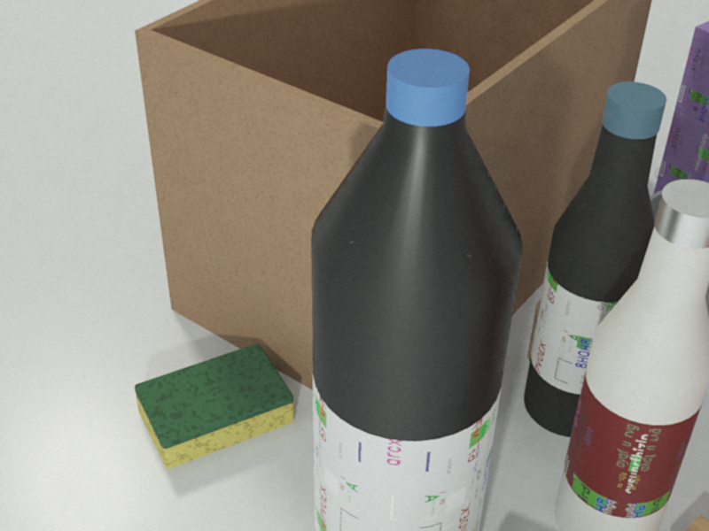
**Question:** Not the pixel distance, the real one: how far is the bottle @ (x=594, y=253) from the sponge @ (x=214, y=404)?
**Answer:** 24.9 centimeters.

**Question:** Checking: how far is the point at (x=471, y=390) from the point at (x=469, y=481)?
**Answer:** 6.5 centimeters.

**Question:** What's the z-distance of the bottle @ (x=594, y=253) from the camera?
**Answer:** 55.1 centimeters.

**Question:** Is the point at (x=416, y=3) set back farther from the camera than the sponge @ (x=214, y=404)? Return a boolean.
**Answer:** True

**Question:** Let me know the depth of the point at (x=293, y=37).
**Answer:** 70.7 centimeters.

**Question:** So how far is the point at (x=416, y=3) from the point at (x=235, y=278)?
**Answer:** 30.8 centimeters.

